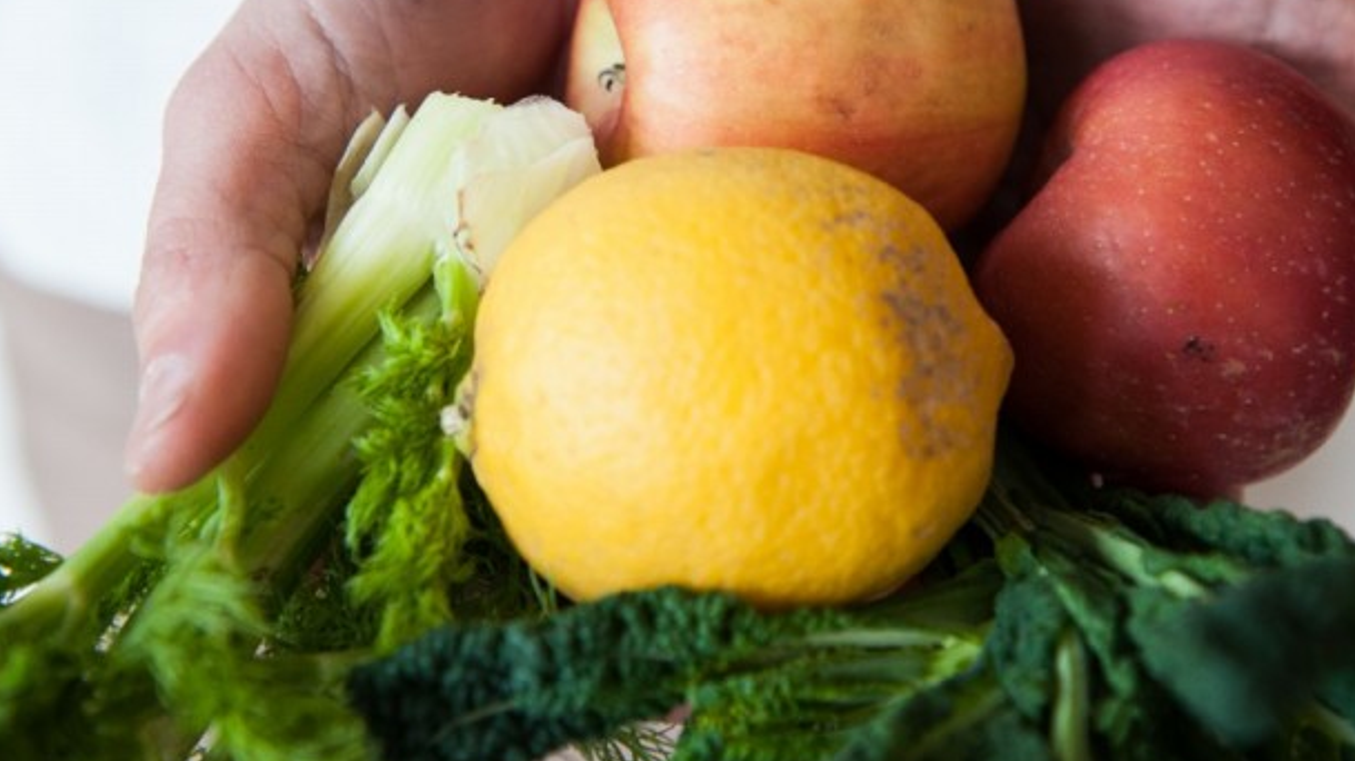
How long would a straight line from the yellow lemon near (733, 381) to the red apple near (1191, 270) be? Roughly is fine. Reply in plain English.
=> It's about 0.09 m.
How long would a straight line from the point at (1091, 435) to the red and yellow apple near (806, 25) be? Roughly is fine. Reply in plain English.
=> It's about 0.09 m.
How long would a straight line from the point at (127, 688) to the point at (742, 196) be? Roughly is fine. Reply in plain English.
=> It's about 0.11 m.
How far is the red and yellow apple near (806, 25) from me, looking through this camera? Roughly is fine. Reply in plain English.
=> That's 0.36 m.
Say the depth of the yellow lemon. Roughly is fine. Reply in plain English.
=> I'd say 0.30 m.
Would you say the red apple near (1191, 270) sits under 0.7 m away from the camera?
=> yep
